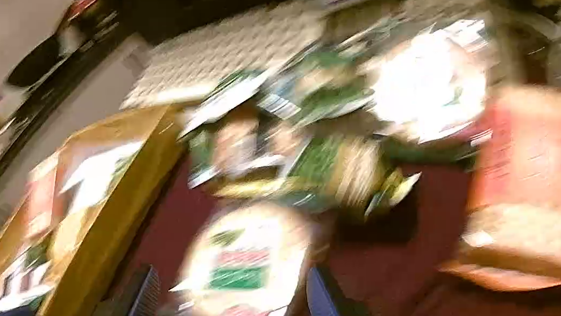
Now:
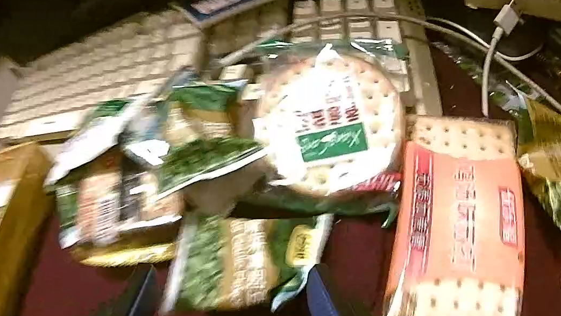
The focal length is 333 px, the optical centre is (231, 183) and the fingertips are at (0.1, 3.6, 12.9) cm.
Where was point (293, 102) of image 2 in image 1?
[403, 67]
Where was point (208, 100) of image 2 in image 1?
[335, 61]
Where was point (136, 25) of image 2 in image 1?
[266, 11]
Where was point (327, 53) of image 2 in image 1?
[432, 31]
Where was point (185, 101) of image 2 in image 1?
[316, 60]
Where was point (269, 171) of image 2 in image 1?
[382, 120]
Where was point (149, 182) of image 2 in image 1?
[282, 128]
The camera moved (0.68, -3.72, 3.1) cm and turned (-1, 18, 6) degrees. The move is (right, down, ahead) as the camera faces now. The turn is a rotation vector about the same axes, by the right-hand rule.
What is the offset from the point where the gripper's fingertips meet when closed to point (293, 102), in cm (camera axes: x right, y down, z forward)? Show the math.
Match in image 1: (403, 67)
Lens distortion: too large to triangulate
Estimated depth ≈ 15.3 cm
Right of the camera ≈ 3.0 cm
Down from the camera ≈ -3.9 cm
Offset = (right, down, depth) - fingertips = (3.0, -3.9, 15.3) - (0.1, 3.6, 12.9) = (2.9, -7.5, 2.4) cm
Is that point where the fingertips would close? no
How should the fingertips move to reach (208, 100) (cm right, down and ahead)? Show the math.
Match in image 1: (335, 61)
Lens distortion: too large to triangulate
Estimated depth ≈ 15.3 cm
Right of the camera = (x - centre x) × depth / focal length = (208 - 231) × 15.3 / 333 = -1.1 cm
Down from the camera = (y - centre y) × depth / focal length = (100 - 183) × 15.3 / 333 = -3.8 cm
Offset = (right, down, depth) - fingertips = (-1.1, -3.8, 15.3) - (0.1, 3.6, 12.9) = (-1.2, -7.4, 2.4) cm
Is that point where the fingertips would close? no
